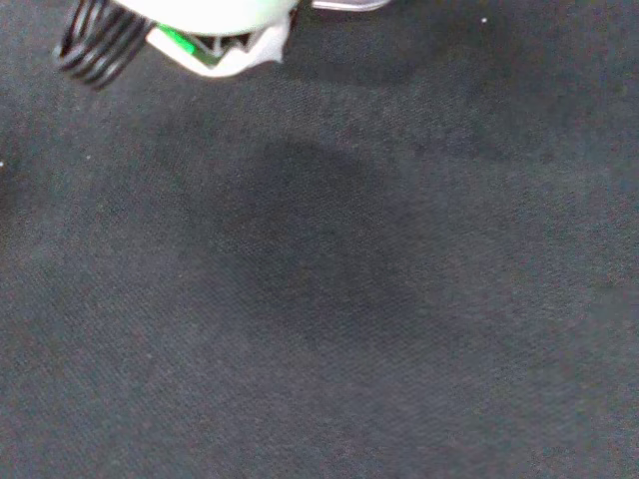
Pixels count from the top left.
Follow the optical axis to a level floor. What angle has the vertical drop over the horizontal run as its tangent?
59 deg
